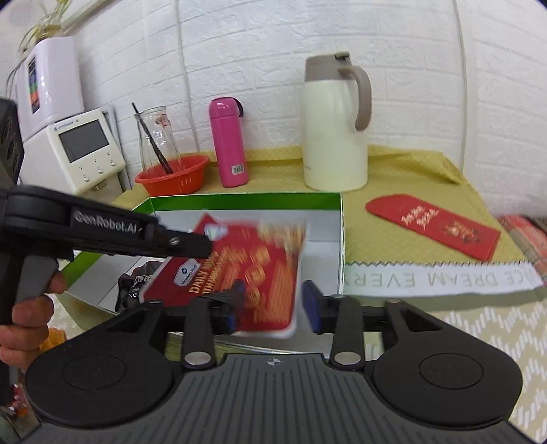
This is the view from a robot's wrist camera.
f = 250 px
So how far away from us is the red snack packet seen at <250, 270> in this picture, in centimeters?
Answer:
16.3 centimeters
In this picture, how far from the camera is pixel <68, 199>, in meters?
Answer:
0.083 meters
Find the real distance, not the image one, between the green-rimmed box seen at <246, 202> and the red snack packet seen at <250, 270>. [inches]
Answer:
6.9 inches
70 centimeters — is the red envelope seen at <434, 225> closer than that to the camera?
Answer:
yes
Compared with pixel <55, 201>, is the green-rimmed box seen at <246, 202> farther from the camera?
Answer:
yes
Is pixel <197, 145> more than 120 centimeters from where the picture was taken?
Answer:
no
